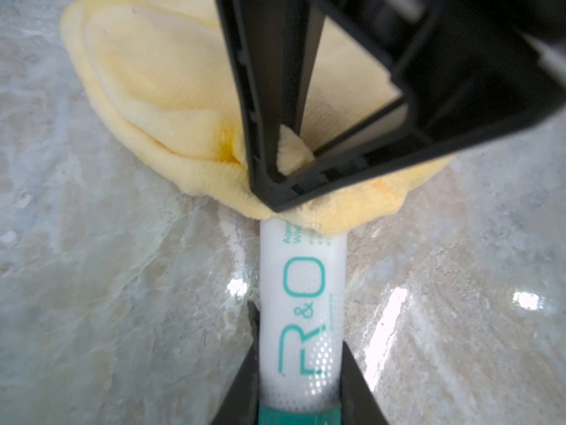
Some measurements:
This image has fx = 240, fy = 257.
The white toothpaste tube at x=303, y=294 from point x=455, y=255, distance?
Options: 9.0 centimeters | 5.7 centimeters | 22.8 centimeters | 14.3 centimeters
9.0 centimeters
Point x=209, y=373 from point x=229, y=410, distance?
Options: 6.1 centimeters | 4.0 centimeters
4.0 centimeters
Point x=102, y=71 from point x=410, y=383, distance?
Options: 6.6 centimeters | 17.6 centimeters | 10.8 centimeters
17.6 centimeters
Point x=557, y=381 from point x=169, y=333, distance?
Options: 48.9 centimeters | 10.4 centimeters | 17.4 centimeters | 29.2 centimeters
17.4 centimeters
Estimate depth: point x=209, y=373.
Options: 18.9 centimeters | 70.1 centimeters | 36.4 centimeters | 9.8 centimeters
9.8 centimeters
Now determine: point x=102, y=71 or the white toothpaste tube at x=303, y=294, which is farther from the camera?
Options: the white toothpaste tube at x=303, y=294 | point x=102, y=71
point x=102, y=71
